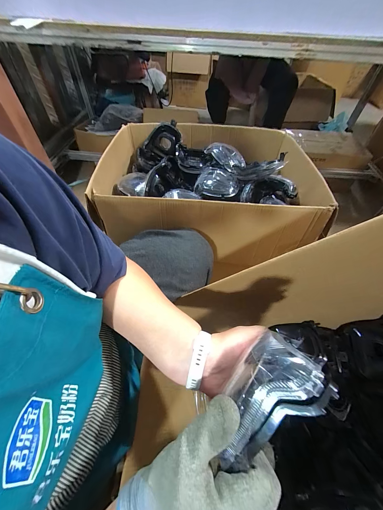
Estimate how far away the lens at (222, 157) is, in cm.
71.3
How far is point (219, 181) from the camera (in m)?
0.65
